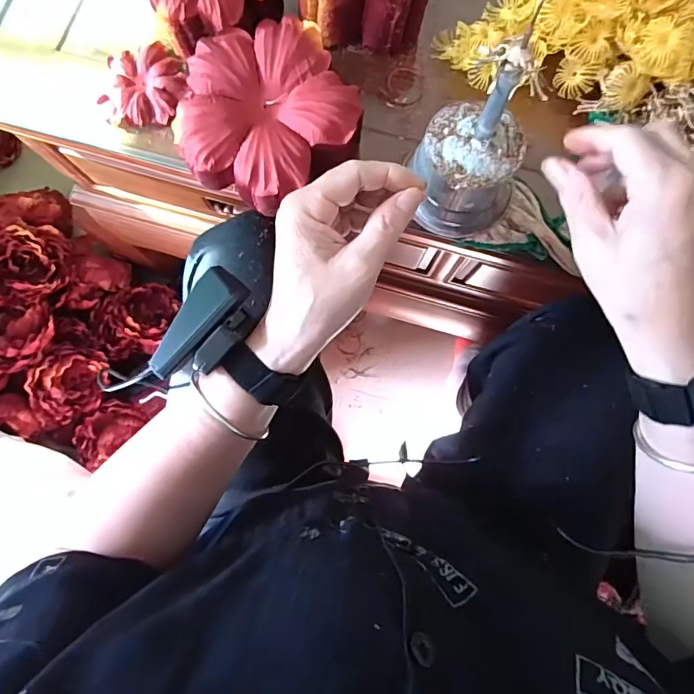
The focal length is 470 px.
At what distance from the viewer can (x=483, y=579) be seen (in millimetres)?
249

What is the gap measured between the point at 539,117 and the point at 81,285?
0.69 m

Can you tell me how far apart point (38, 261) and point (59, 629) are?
22.58 inches

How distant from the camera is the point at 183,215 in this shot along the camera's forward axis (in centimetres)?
60.6

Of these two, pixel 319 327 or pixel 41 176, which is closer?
pixel 319 327

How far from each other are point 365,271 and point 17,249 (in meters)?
0.60

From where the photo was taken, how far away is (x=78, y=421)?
73.7 cm

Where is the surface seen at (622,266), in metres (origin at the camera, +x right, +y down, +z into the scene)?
(0.146, -0.045, 0.251)

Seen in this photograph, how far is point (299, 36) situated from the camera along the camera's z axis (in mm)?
322

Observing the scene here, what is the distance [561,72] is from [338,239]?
25.7 cm

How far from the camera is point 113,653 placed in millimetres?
202

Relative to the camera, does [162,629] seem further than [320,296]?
No

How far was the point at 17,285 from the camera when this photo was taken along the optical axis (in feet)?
2.04

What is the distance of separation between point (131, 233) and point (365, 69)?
1.268ft

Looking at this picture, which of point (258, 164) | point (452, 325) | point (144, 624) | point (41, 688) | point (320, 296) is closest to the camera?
point (41, 688)

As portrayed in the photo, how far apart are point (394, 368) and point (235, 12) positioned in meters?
0.64

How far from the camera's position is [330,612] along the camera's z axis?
21.5cm

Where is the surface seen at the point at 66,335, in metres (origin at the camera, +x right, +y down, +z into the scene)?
(-0.435, -0.024, 0.722)

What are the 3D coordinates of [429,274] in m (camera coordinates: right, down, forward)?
(0.093, -0.087, 0.540)

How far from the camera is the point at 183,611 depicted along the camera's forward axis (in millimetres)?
224

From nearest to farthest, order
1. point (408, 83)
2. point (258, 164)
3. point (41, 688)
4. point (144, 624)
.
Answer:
point (41, 688), point (144, 624), point (258, 164), point (408, 83)

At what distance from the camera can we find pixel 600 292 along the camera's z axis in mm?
267
